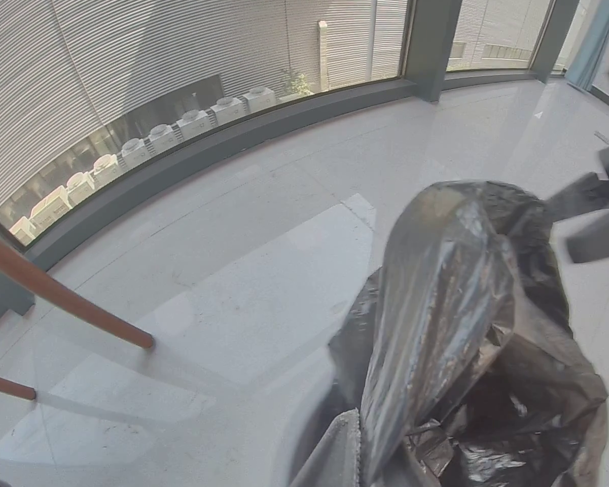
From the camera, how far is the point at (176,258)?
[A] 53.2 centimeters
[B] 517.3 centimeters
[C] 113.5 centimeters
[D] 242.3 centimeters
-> A
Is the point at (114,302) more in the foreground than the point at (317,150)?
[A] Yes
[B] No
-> A
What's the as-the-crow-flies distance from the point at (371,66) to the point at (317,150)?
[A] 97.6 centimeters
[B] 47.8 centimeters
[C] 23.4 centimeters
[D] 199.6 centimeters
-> B
